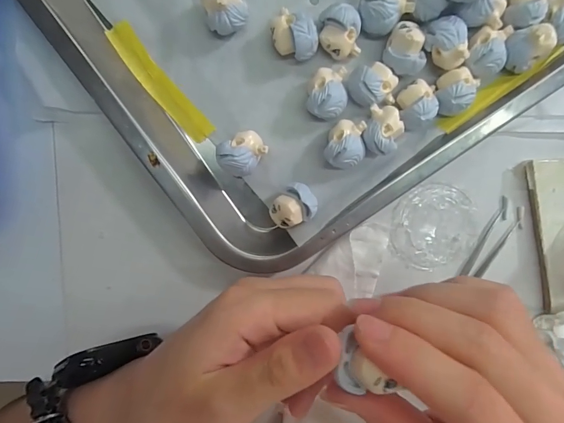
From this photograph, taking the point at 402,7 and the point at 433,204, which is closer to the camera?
the point at 402,7

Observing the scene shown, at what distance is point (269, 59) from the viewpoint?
0.22 meters

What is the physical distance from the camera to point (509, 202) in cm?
23.0

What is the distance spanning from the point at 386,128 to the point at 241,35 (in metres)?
0.10

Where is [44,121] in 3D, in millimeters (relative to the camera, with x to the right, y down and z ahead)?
(-137, -52, 225)

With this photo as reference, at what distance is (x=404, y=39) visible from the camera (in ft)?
0.64

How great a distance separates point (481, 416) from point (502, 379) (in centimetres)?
1.5

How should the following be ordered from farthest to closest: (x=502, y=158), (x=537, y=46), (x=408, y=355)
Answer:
1. (x=502, y=158)
2. (x=537, y=46)
3. (x=408, y=355)

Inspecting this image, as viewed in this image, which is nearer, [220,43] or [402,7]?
[402,7]

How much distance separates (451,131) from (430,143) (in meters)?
0.01

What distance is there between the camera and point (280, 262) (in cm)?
21.5

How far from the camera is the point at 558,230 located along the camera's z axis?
22.4 cm

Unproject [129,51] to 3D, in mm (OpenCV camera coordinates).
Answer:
(-88, -93, 219)

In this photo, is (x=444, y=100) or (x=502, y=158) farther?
(x=502, y=158)

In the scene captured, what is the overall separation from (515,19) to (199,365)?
0.24 metres

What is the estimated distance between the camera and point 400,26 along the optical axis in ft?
0.65

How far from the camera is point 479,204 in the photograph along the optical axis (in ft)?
0.76

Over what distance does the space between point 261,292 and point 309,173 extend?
99 millimetres

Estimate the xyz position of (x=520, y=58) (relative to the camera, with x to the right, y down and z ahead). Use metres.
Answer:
(0.139, -0.089, 0.198)

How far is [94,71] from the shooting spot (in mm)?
204

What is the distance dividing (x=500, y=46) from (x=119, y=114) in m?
0.22

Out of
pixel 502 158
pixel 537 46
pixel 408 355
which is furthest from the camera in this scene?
pixel 502 158

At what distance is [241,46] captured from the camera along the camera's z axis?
217 mm
